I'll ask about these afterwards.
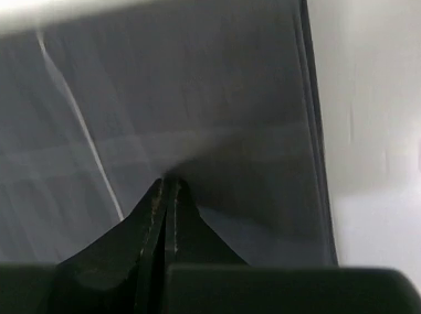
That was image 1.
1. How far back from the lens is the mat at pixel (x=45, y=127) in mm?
Approximately 152mm
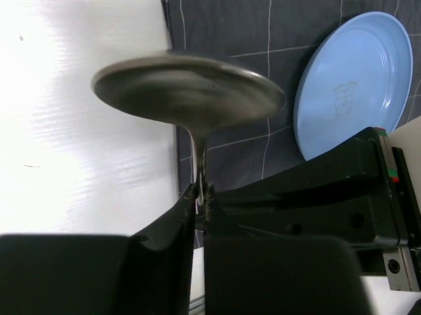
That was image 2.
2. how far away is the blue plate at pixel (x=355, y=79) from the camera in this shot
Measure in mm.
Approximately 333mm
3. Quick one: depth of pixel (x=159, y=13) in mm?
Approximately 213mm
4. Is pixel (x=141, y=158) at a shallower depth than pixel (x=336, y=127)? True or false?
True
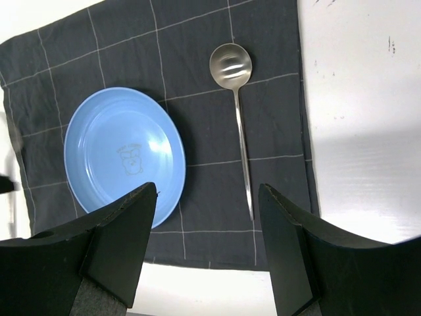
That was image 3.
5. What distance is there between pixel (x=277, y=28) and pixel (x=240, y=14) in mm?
Approximately 47mm
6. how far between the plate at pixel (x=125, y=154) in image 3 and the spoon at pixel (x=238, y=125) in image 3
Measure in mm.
Approximately 173mm
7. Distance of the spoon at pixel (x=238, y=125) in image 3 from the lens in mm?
Approximately 312mm
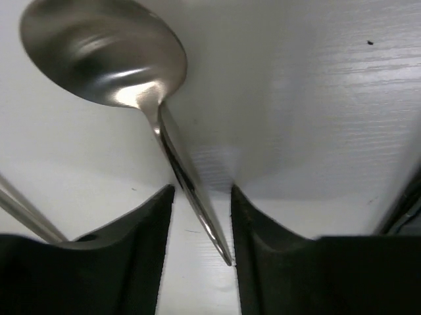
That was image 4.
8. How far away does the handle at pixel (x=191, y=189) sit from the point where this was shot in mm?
Approximately 150mm
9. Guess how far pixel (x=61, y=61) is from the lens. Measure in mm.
Approximately 94mm
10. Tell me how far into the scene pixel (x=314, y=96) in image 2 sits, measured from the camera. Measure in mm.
Approximately 312mm
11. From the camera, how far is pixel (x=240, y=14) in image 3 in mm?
Approximately 295mm
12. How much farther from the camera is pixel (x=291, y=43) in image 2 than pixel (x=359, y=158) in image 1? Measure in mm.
139mm
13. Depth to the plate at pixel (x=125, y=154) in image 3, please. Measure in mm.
Approximately 372mm
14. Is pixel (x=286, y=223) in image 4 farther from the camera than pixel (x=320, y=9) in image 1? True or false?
True
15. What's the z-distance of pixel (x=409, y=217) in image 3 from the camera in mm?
Approximately 272mm
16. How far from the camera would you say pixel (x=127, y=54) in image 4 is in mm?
Approximately 92mm
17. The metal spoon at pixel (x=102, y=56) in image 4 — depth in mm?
Approximately 92mm
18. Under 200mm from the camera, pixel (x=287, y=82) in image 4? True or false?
True
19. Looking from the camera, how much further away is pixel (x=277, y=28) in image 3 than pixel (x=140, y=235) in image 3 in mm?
Approximately 165mm
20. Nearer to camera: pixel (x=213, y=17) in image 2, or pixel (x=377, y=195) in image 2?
Pixel (x=377, y=195) in image 2
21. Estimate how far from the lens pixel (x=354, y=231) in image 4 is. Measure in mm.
Approximately 175mm
